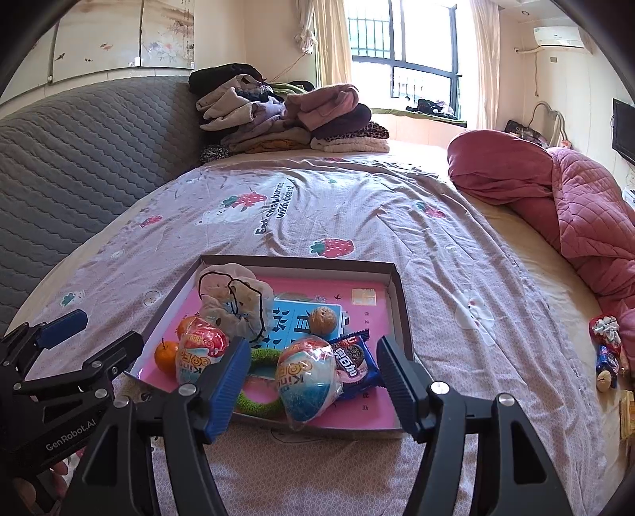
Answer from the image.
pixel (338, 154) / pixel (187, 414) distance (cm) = 107.9
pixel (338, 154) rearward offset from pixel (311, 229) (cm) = 50.2
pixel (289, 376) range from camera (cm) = 16.7
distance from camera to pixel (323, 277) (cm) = 34.5
